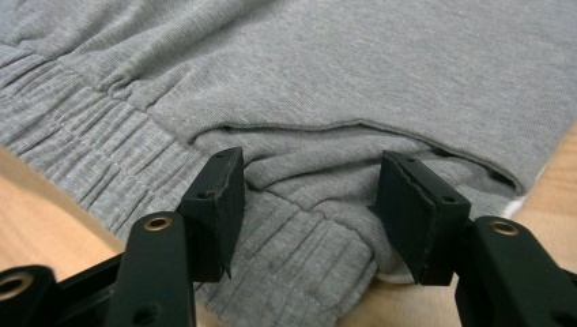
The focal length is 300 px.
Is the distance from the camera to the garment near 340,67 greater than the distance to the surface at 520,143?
yes

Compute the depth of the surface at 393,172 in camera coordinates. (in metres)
0.092 m

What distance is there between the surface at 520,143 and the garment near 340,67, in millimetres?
85 mm

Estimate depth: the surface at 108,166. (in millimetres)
123 mm

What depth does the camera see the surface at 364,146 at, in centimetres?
12.0 cm

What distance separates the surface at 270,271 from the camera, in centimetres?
9.5 cm

